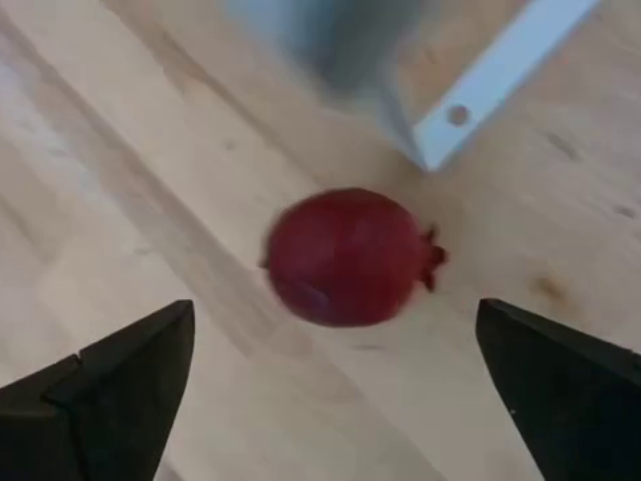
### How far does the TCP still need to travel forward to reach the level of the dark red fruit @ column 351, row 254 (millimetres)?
around 12 millimetres

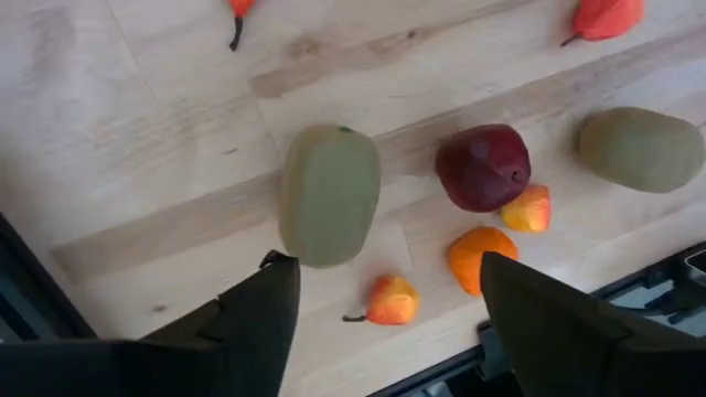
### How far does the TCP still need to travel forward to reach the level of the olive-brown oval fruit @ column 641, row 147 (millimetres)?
around 111 millimetres

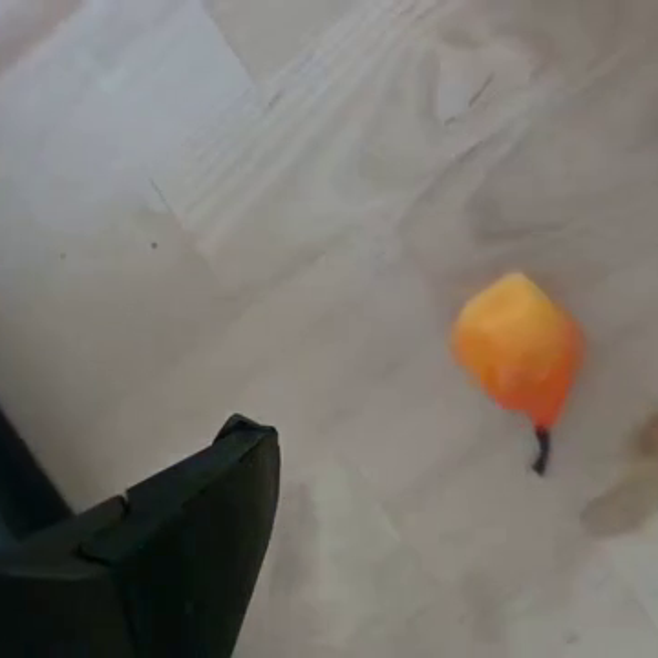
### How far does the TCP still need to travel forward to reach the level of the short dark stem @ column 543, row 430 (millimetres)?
around 44 millimetres

